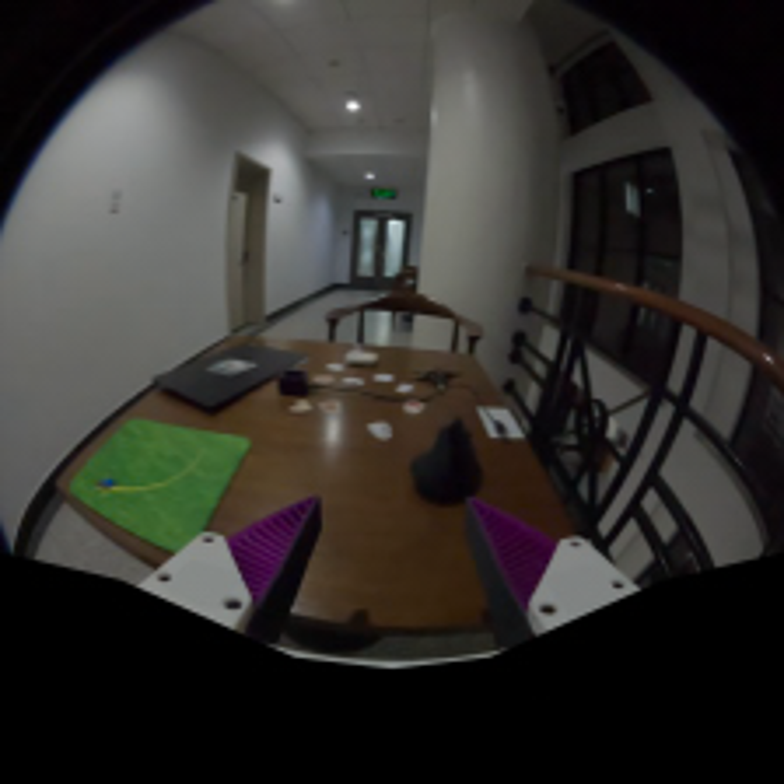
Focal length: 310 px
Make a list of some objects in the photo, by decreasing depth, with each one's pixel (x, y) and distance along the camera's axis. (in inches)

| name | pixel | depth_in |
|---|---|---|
| wooden chair | [397, 302] | 56.2 |
| white paper piece | [414, 407] | 21.0 |
| small black box | [292, 383] | 20.7 |
| black laptop | [208, 383] | 20.2 |
| white paper piece | [379, 432] | 17.9 |
| black cone-shaped object | [449, 470] | 12.5 |
| green mat | [155, 481] | 11.1 |

